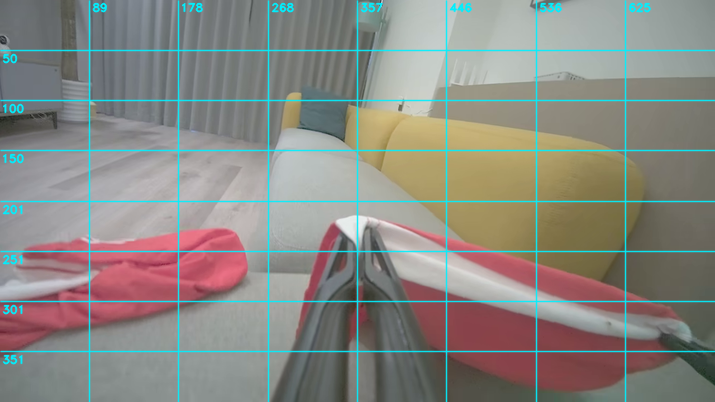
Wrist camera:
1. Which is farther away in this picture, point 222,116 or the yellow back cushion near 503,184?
point 222,116
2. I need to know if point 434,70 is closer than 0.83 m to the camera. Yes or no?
No
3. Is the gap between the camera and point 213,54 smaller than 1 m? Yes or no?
No
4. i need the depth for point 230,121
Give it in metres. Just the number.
3.32
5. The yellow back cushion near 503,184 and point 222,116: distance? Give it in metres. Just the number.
3.43
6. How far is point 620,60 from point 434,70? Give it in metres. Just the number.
1.03
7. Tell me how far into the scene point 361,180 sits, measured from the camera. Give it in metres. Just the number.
1.07
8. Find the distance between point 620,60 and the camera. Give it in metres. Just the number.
0.98
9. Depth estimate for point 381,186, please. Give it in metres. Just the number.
1.06
